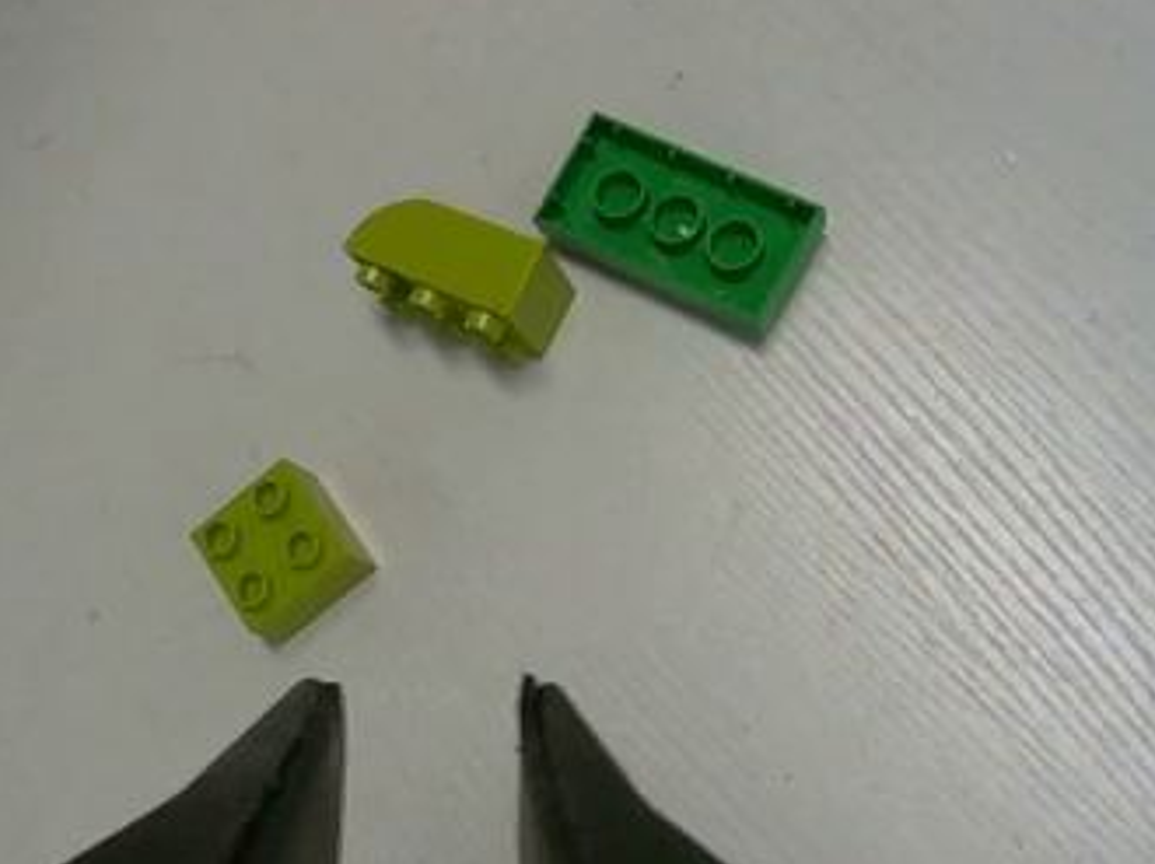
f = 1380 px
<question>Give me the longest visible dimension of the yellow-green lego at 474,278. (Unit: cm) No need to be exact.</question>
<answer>Around 6 centimetres, longest side.</answer>
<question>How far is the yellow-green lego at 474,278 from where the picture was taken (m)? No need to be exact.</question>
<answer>Around 0.32 metres.</answer>
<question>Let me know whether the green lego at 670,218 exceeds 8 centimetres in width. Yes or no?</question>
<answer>No</answer>
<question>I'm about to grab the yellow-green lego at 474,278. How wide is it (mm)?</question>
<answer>28 millimetres wide.</answer>
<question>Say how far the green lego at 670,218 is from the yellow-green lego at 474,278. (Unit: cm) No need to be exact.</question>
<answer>That's roughly 5 centimetres.</answer>
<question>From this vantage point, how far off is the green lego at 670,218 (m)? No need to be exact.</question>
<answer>That's 0.33 metres.</answer>
